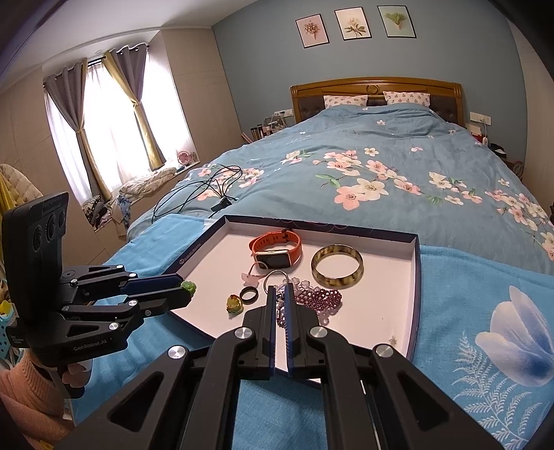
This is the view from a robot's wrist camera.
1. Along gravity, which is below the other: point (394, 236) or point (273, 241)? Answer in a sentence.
It's point (273, 241).
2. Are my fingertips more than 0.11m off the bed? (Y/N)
N
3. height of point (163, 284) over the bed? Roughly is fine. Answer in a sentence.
Its height is 0.08m.
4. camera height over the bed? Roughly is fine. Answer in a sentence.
The camera is at 0.19m.
